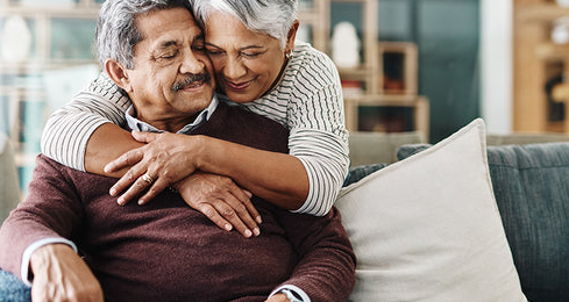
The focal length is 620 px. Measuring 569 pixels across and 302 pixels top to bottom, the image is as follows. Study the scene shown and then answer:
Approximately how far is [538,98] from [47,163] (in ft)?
14.7

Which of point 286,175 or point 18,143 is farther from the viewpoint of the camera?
point 18,143

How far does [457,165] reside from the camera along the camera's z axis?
144 cm

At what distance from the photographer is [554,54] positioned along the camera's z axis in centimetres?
492

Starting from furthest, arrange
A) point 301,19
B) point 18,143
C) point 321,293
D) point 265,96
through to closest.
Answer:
point 301,19 → point 18,143 → point 265,96 → point 321,293

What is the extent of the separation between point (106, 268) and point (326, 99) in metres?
0.58

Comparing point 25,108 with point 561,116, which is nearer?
point 25,108

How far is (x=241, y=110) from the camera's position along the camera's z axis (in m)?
1.41

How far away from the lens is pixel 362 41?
5.12 meters

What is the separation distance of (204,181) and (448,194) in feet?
1.84

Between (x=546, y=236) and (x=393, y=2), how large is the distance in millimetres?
4040

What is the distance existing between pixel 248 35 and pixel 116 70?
0.31m

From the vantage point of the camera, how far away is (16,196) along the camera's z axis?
1.97m

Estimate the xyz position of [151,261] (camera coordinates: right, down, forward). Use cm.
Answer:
(-26, 22, 121)

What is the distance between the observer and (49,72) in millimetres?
4391

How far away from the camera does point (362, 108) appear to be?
5.15 meters

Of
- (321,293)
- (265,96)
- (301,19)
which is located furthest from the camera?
(301,19)

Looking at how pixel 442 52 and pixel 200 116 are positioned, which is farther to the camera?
pixel 442 52

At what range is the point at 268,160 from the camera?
1241mm

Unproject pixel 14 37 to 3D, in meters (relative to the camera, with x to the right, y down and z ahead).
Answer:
(-1.87, -0.79, 4.40)

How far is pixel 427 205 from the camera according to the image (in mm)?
1403

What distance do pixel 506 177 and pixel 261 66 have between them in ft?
2.28

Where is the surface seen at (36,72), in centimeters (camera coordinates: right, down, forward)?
(-172, -55, 440)
